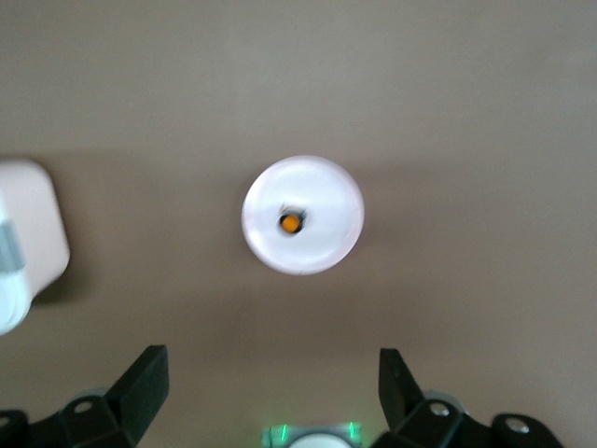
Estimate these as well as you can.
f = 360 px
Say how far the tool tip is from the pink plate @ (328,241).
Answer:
43.0 centimeters
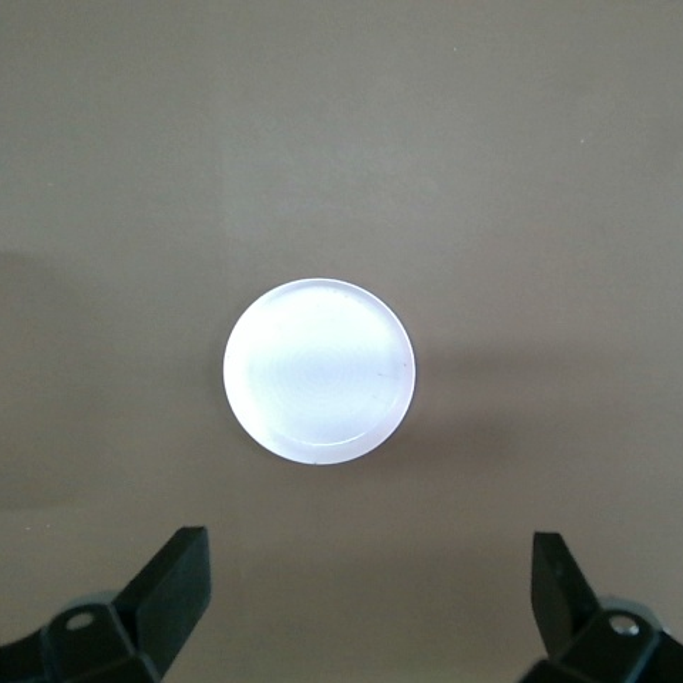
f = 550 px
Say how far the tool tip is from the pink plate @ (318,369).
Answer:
40.1 centimeters
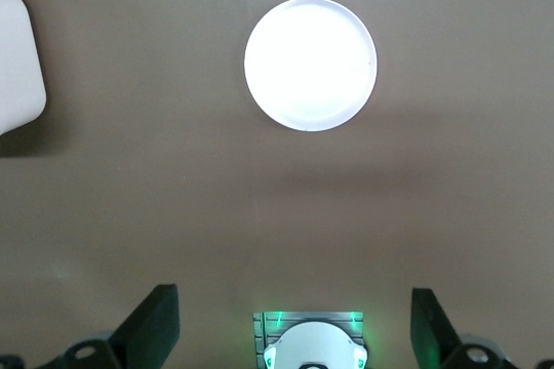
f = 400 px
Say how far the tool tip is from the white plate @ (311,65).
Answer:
44.8 centimeters
